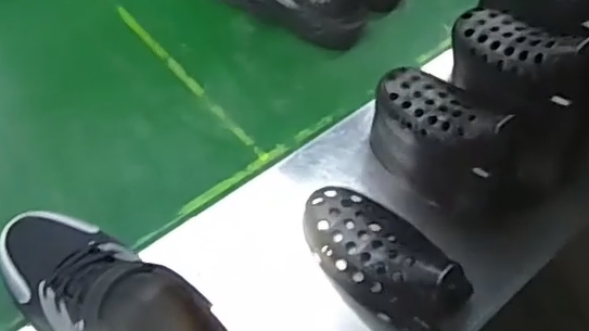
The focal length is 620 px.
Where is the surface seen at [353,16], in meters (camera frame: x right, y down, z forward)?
(0.069, -0.183, 0.754)

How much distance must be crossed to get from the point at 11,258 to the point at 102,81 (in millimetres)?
285

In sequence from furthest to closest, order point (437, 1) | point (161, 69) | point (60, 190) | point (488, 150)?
point (437, 1)
point (161, 69)
point (60, 190)
point (488, 150)

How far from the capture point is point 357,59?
78.5cm

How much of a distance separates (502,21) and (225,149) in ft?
1.004

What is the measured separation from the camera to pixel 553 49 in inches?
20.53

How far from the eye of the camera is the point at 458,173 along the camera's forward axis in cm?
55.7

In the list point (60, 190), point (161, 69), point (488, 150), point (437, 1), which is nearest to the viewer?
point (488, 150)

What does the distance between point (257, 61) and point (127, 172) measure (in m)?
0.219

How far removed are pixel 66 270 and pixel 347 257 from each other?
24.2cm

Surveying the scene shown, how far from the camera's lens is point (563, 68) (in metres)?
0.516

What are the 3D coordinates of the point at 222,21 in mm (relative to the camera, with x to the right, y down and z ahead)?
(-97, -192, 799)

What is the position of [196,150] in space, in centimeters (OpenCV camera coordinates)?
(-11.1, -1.8, 67.9)

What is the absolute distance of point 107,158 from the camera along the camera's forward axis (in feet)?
2.201

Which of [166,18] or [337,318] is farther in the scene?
[166,18]

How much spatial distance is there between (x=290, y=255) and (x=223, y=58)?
0.276m

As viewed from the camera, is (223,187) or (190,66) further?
(190,66)

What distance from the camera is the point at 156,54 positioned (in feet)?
2.439

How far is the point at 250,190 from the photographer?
63.0 centimetres

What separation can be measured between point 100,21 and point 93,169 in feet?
0.740

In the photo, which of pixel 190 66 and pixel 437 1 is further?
pixel 437 1

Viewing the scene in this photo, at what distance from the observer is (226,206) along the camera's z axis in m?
0.618

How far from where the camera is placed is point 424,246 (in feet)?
1.860
